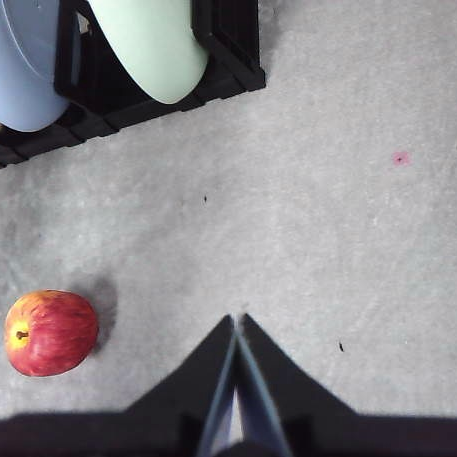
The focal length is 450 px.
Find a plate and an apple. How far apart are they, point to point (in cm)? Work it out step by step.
Plate: at (154, 44), depth ~ 27.4 cm
Apple: at (52, 324), depth ~ 37.5 cm
Offset across the image ~ 21.5 cm
Depth offset = 37.5 - 27.4 = 10.1 cm
Distance = sqrt(offset across the image**2 + depth offset**2) = sqrt(21.5**2 + 10.1**2) = 23.8 cm
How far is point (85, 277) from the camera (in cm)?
44.7
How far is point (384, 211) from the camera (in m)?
0.30
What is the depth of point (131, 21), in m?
0.25
